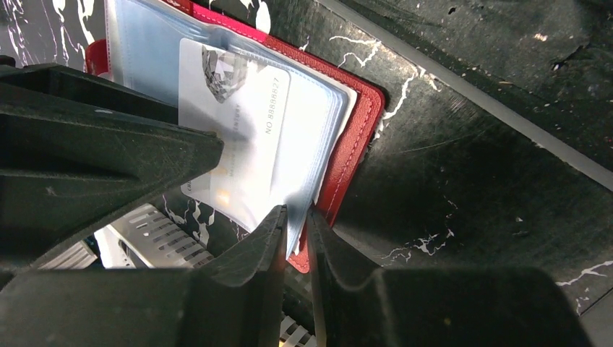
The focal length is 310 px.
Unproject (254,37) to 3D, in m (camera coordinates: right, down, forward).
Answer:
(-0.019, -0.059, 0.132)

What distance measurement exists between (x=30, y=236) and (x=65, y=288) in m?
0.11

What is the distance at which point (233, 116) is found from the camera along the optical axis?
142 millimetres

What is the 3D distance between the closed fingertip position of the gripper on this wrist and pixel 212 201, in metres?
0.06

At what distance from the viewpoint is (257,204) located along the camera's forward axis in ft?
0.53

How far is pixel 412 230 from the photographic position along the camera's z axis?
0.12 metres

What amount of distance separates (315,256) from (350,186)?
5.3 centimetres

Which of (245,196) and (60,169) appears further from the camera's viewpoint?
(245,196)

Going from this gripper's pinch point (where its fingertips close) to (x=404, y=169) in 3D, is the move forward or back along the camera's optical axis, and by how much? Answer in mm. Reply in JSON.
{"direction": "back", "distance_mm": 32}

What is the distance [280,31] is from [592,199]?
0.391 ft

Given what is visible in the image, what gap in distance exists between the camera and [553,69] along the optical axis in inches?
3.56

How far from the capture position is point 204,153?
0.13 meters

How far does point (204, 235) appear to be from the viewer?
23.0 cm

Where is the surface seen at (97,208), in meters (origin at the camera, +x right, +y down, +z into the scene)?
(-0.079, 0.012, 0.120)

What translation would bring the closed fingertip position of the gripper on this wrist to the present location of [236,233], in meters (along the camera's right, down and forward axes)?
(-0.040, 0.020, 0.055)

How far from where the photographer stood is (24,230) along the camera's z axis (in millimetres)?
112

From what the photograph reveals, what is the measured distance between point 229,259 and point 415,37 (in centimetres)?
9.5

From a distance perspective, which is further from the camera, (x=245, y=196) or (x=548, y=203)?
(x=245, y=196)

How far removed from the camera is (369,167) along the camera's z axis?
0.13m

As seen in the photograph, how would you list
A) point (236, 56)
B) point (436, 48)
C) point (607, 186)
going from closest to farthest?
point (607, 186)
point (436, 48)
point (236, 56)

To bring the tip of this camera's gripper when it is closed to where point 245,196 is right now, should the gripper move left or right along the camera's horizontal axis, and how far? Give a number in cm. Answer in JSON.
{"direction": "left", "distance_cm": 2.6}

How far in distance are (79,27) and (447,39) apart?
0.841ft

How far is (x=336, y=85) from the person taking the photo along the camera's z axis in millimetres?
115

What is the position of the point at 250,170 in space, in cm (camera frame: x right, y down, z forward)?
(-2.4, -0.3, 15.2)

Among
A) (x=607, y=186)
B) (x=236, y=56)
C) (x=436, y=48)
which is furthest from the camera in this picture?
(x=236, y=56)

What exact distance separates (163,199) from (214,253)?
6.3 centimetres

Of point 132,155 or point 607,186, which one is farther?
point 132,155
